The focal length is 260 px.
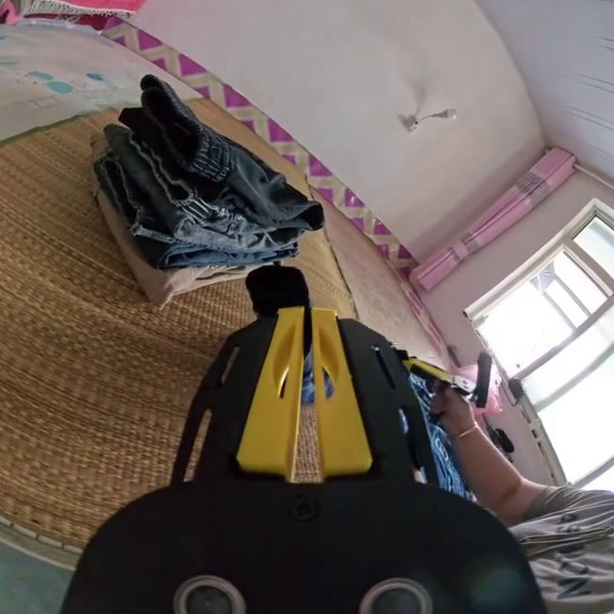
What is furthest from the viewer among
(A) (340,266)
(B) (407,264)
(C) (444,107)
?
(B) (407,264)

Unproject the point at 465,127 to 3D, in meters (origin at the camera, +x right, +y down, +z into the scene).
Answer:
(1.338, -1.517, 1.684)

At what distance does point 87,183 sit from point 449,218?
2.779 m

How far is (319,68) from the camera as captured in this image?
1.350 meters

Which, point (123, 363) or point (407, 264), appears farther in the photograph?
point (407, 264)

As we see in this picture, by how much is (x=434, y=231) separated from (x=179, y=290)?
2.661 meters

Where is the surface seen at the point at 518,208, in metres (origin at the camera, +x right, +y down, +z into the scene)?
(1.986, -0.923, 1.892)

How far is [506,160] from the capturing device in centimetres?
188.4

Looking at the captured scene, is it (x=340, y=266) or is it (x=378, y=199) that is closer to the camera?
(x=340, y=266)

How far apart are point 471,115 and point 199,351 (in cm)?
259.5

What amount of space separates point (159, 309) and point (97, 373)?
13.0 cm

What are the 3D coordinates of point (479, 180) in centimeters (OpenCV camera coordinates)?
(165.5, -121.6, 204.1)

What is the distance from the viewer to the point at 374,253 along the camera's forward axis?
6.704 feet

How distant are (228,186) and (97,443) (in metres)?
0.312

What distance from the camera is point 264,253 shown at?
539mm

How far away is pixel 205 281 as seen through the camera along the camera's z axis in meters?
0.409

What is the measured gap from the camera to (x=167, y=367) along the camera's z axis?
28.9 cm

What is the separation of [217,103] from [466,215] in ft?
8.020

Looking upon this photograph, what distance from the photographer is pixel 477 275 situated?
2.173m

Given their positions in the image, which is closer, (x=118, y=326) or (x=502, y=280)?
(x=118, y=326)

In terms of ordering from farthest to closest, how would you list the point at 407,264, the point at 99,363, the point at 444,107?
the point at 407,264
the point at 444,107
the point at 99,363

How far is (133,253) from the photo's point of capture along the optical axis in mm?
311

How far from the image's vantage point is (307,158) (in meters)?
1.790
